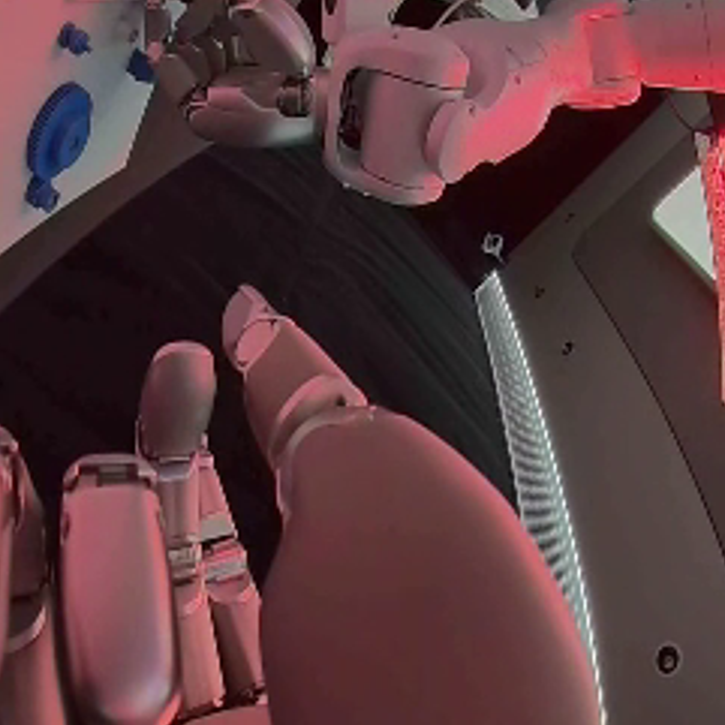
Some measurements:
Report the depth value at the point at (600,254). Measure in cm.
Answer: 222.6 cm
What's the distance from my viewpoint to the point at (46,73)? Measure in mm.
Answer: 189 mm
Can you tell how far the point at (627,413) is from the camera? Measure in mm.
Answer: 1586 mm
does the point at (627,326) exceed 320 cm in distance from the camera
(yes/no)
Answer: no
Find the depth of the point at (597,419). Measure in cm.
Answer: 170.5 cm
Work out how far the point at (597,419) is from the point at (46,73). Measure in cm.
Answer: 199.9 cm
